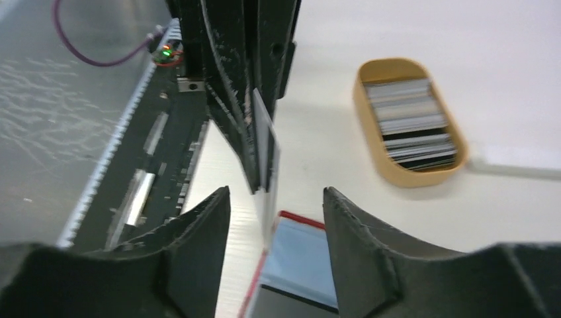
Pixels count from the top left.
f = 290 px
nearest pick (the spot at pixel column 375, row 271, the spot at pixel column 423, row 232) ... The spot at pixel column 375, row 271
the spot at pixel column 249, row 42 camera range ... 155 mm
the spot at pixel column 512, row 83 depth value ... 438 mm
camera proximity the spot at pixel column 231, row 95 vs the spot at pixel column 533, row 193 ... The spot at pixel column 231, row 95
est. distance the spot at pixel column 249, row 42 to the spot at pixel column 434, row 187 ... 305 mm
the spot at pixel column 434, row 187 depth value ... 354 mm
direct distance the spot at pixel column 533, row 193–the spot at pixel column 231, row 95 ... 394 mm
